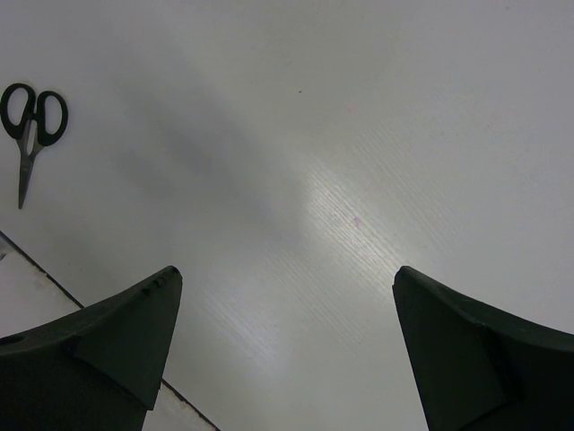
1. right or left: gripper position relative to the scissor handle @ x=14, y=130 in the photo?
right
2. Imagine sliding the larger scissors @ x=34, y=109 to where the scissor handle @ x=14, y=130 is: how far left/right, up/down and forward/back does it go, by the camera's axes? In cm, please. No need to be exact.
2 cm to the left; 2 cm down; 0 cm forward
